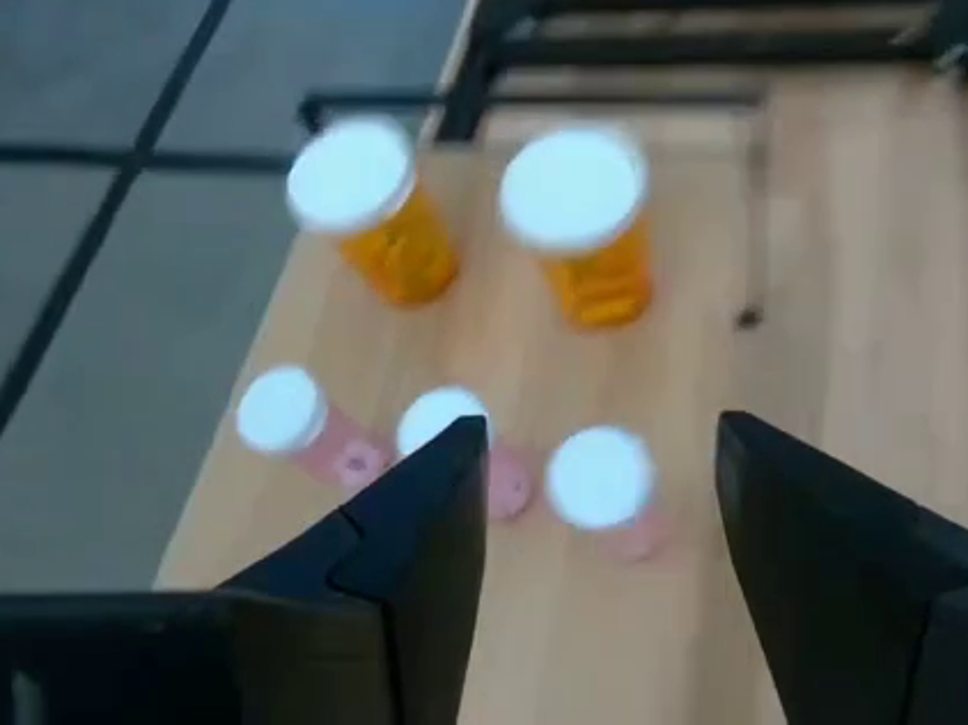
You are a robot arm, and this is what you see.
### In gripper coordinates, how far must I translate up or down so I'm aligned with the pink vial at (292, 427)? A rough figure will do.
down 0.05 meters

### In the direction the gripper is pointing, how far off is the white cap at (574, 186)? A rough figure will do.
0.13 meters

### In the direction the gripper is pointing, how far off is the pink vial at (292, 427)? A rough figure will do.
0.10 meters

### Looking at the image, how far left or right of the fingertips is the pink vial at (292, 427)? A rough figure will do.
left 0.08 meters

